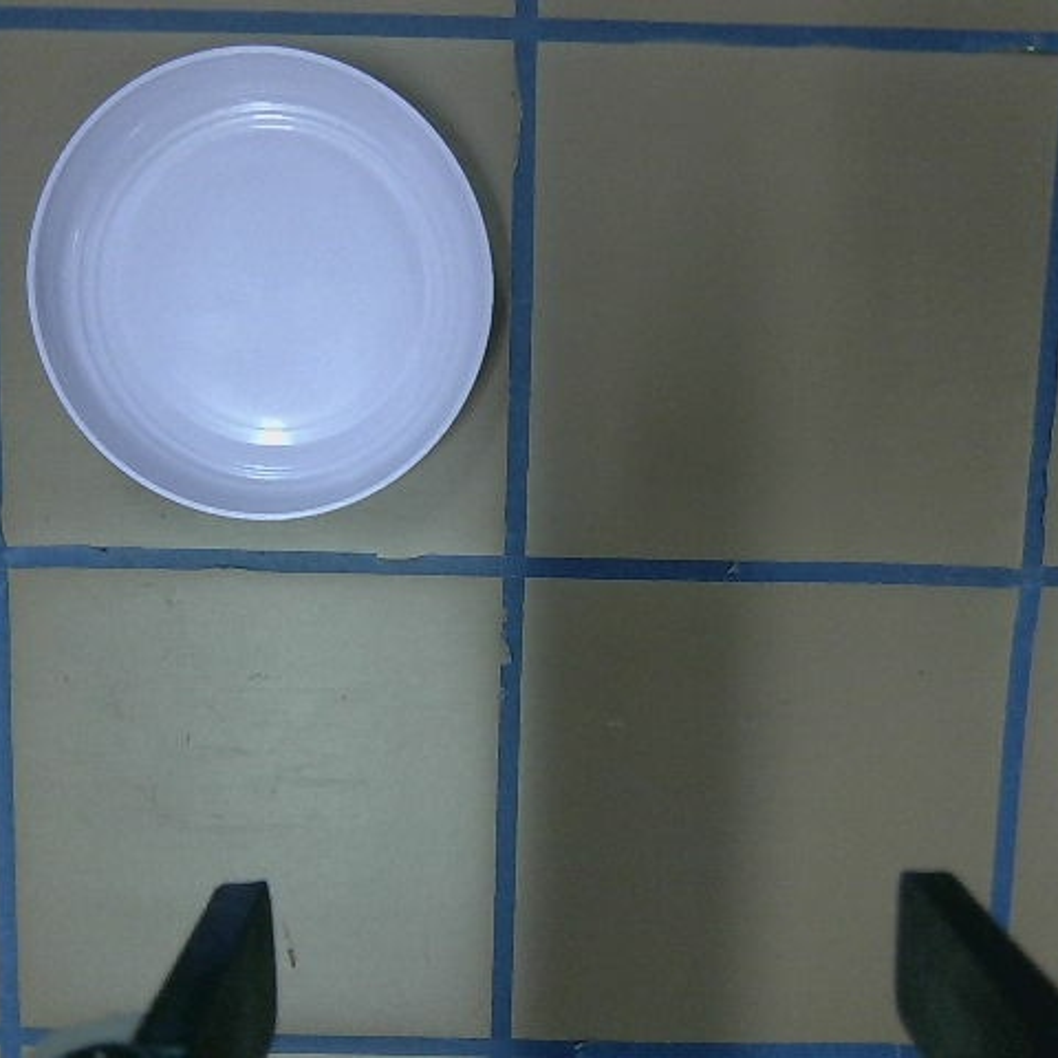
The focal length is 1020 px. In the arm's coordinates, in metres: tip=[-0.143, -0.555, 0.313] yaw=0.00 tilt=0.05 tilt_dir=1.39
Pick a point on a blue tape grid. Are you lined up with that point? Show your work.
Blue tape grid: pixel (516, 567)
Where the gripper would land: (525, 612)
Gap right in the picture ≈ -0.003 m
Gap up in the picture ≈ 0.021 m
Picture right, in the arm's axes = (cos(yaw), sin(yaw)) = (cos(0.00), sin(0.00)) = (1.000, 0.000)
Picture up, in the arm's axes = (-sin(yaw), cos(yaw)) = (0.000, 1.000)
Move = gap right * picture right + gap up * picture up = -0.003 * (1.000, 0.000) + 0.021 * (0.000, 1.000) = (-0.003, 0.021) m
Goal = tip + move = (-0.143, -0.555) + (-0.003, 0.021) = (-0.146, -0.534) m
Distance to move = sqrt((-0.003)^2 + 0.021^2) = 0.021 m
Lined up (within 0.02 m)? 0.021 >= 0.02, so no
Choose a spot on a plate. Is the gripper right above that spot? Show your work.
Plate: pixel (261, 274)
Where the gripper would land: (525, 612)
Gap right in the picture ≈ -0.115 m
Gap up in the picture ≈ 0.158 m
Picture right, in the arm's axes = (cos(yaw), sin(yaw)) = (cos(0.00), sin(0.00)) = (1.000, 0.000)
Picture up, in the arm's axes = (-sin(yaw), cos(yaw)) = (0.000, 1.000)
Move = gap right * picture right + gap up * picture up = -0.115 * (1.000, 0.000) + 0.158 * (0.000, 1.000) = (-0.115, 0.158) m
Goal = tip + move = (-0.143, -0.555) + (-0.115, 0.158) = (-0.258, -0.397) m
Distance to move = sqrt((-0.115)^2 + 0.158^2) = 0.195 m
Lined up (within 0.02 m)? 0.195 >= 0.02, so no
